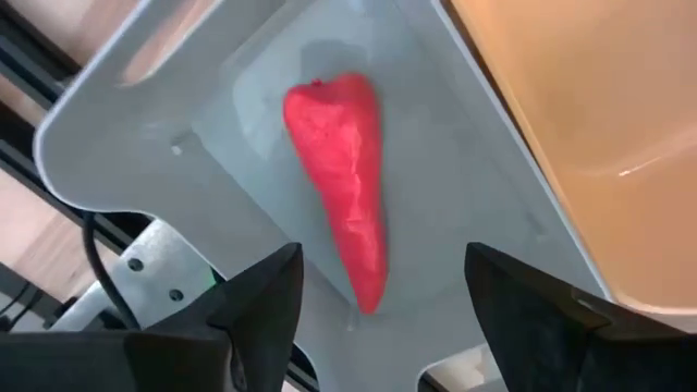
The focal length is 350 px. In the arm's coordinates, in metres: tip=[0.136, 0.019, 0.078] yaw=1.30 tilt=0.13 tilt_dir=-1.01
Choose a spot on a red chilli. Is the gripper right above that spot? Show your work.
Red chilli: at (343, 207)
Going straight down, the gripper lands at: (386, 163)
Offset right in the picture ~ -0.021 m
Offset up in the picture ~ -0.015 m
Picture right, in the arm's axes = (cos(yaw), sin(yaw)) = (cos(1.30), sin(1.30)) = (0.267, 0.964)
Picture up, in the arm's axes = (-sin(yaw), cos(yaw)) = (-0.964, 0.267)
Move = offset right * picture right + offset up * picture up = -0.021 * (0.267, 0.964) + (-0.015) * (-0.964, 0.267) = (0.009, -0.024) m
New position = tip + move = (0.136, 0.019) + (0.009, -0.024) = (0.145, -0.005) m
Distance to move = sqrt(0.009**2 + (-0.024)**2) = 0.026 m
Lined up (within 0.02 m)? 0.026 >= 0.02, so no
